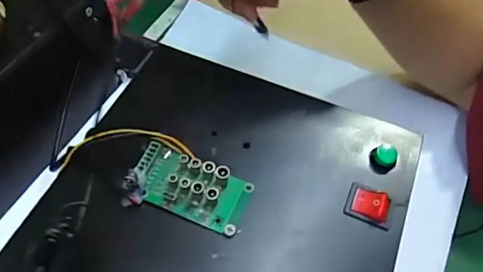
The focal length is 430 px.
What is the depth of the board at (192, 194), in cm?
28.5
